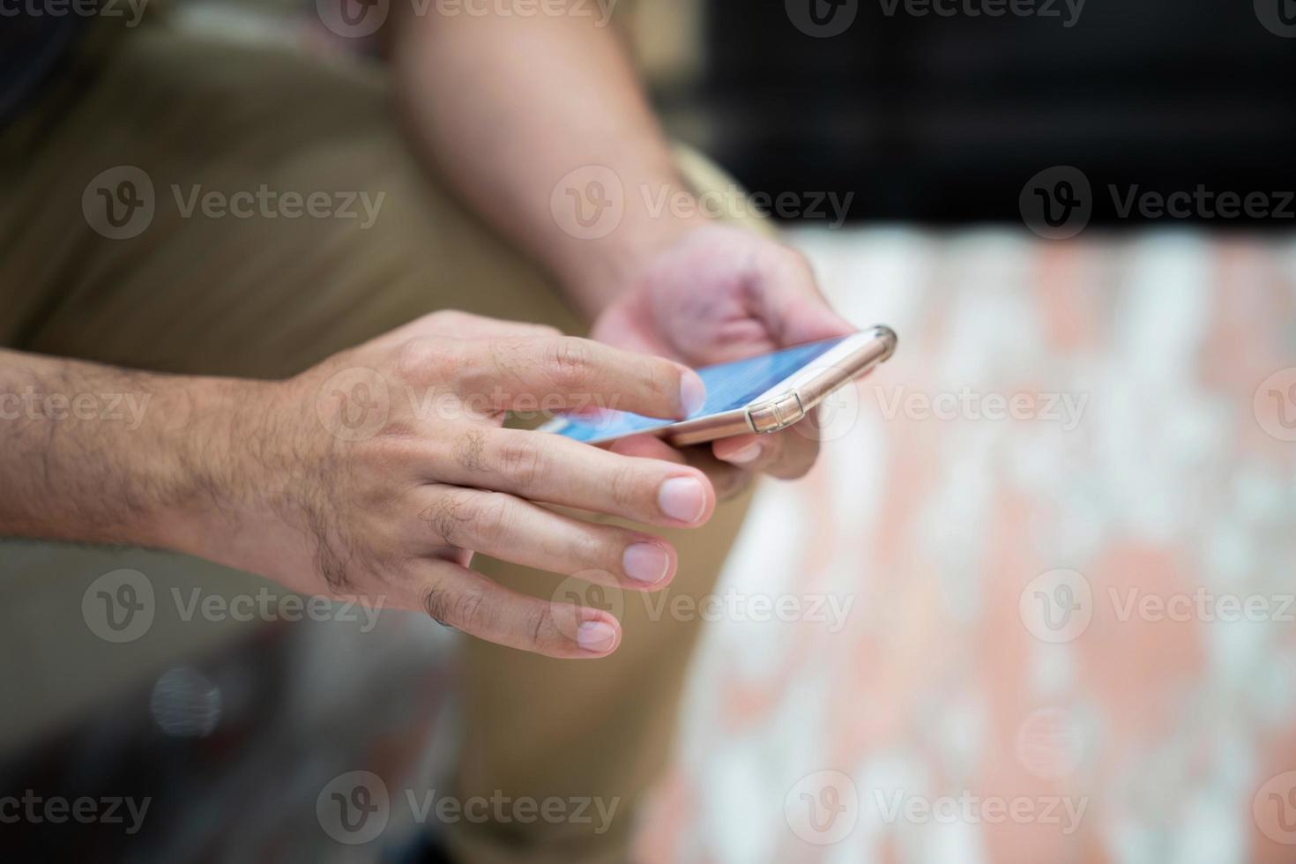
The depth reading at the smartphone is 59.8 centimeters.
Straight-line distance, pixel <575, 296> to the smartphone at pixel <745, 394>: 18.4 centimeters.
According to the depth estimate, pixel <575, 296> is 76.2 centimeters from the camera.
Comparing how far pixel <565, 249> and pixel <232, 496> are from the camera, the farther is pixel <565, 249>.
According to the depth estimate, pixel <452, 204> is 77.7 centimeters from the camera.
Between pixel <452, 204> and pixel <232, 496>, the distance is 23.0 centimeters.
